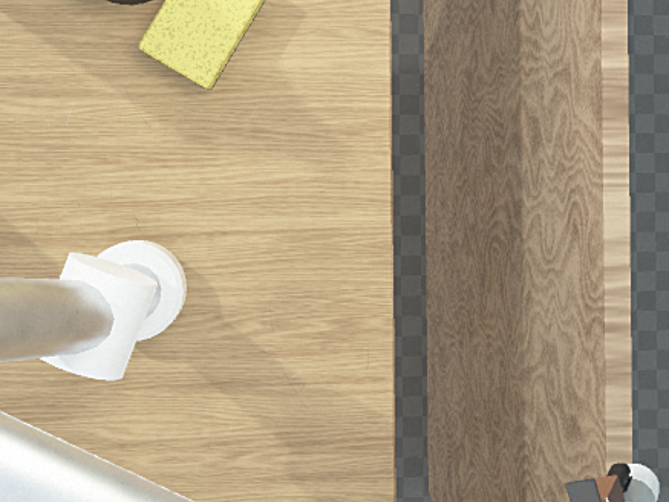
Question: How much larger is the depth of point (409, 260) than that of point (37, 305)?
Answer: 121.5 cm

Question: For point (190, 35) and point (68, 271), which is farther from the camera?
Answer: point (190, 35)

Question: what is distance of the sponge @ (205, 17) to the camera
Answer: 80.3 cm

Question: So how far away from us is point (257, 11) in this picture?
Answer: 83.1 cm

